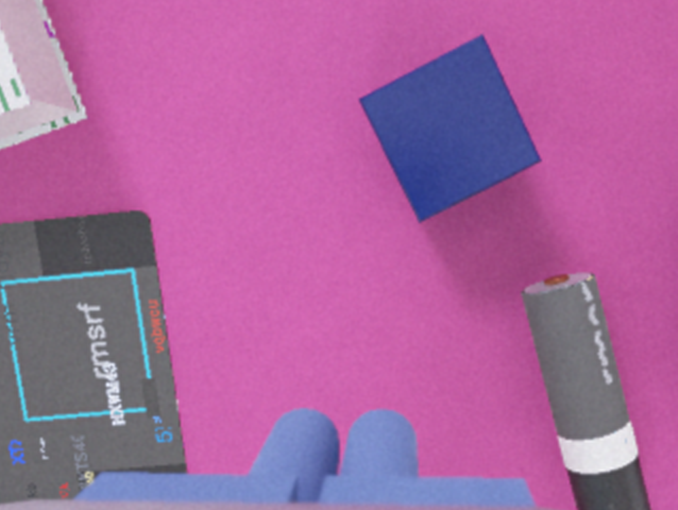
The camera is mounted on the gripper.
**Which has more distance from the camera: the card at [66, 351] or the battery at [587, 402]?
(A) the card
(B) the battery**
(A) the card

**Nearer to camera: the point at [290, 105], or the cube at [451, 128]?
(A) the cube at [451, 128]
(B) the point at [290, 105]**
(A) the cube at [451, 128]

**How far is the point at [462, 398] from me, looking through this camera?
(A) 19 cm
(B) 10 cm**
(A) 19 cm

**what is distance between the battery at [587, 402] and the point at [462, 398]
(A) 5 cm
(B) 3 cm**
(B) 3 cm

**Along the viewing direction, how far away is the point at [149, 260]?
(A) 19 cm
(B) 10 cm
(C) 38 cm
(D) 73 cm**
(A) 19 cm

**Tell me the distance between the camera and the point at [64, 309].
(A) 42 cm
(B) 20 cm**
(B) 20 cm

